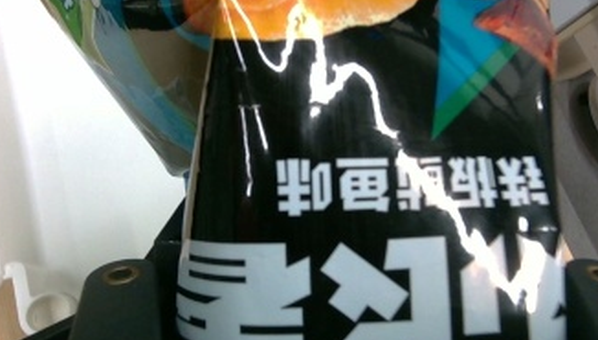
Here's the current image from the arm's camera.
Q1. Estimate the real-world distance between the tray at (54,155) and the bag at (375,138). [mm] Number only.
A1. 277

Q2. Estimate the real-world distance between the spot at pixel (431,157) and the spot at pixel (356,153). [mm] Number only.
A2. 12

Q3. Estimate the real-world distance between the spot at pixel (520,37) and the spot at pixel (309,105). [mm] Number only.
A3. 37

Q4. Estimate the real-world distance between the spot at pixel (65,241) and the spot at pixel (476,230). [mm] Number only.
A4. 269

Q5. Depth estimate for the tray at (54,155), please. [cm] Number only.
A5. 27.2

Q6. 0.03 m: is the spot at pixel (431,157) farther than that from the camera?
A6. yes

